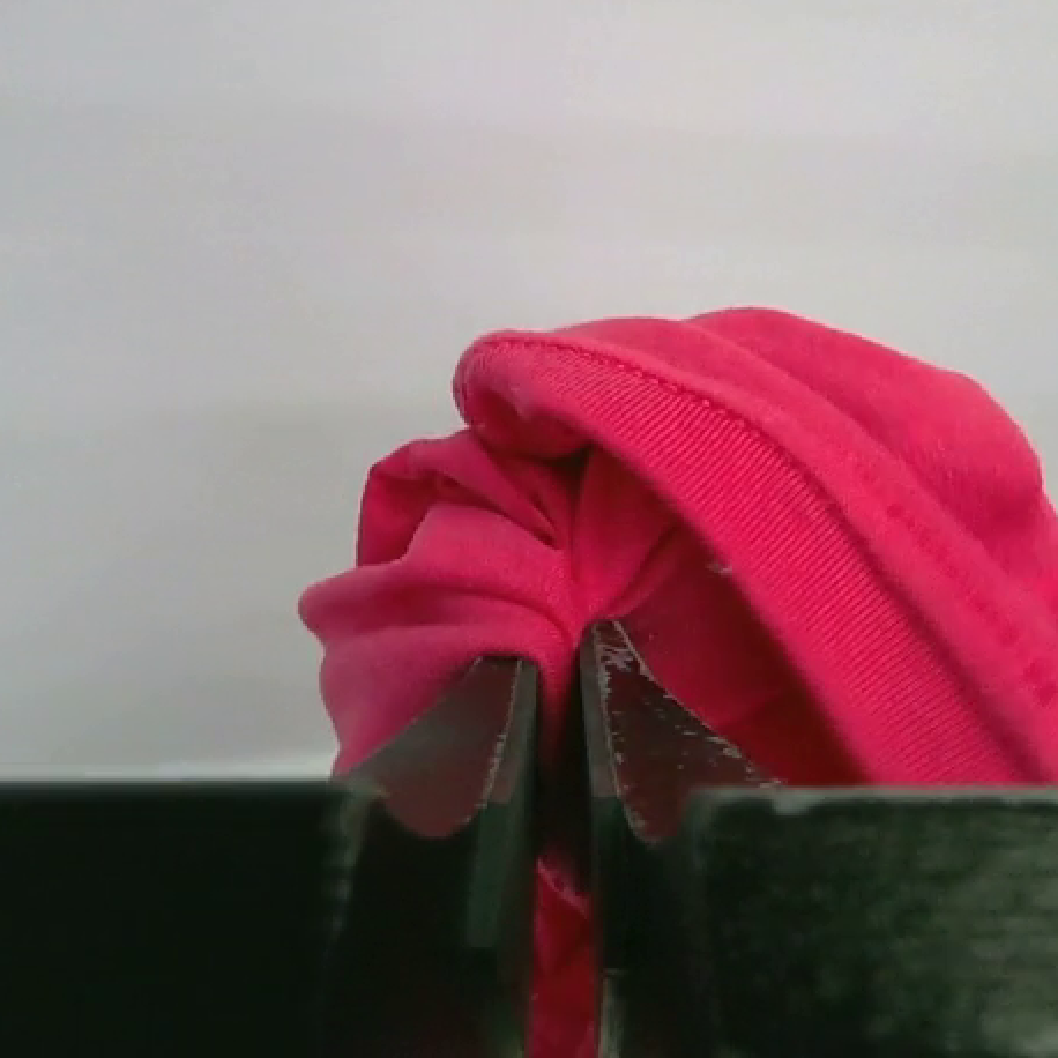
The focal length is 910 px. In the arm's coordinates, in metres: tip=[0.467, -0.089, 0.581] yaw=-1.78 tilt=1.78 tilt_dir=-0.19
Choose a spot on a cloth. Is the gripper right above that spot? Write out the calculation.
Cloth: at (821, 532)
Going straight down, the gripper lands at: (561, 622)
Gap right in the picture ~ 0.033 m
Gap up in the picture ~ -0.011 m, after correcting for the viewing angle (in raw pixels, the point is above the landing spot)
Picture right, in the arm's axes = (cos(yaw), sin(yaw)) = (cos(-1.78), sin(-1.78)) = (-0.208, -0.978)
Picture up, in the arm's axes = (-sin(yaw), cos(yaw)) = (0.978, -0.208)
Move = gap right * picture right + gap up * picture up = 0.033 * (-0.208, -0.978) + (-0.011) * (0.978, -0.208) = (-0.018, -0.030) m
Target = tip + move = (0.467, -0.089) + (-0.018, -0.030) = (0.449, -0.119) m
Distance to move = sqrt((-0.018)**2 + (-0.030)**2) = 0.035 m
Lined up (within 0.02 m)? 0.035 >= 0.02, so no
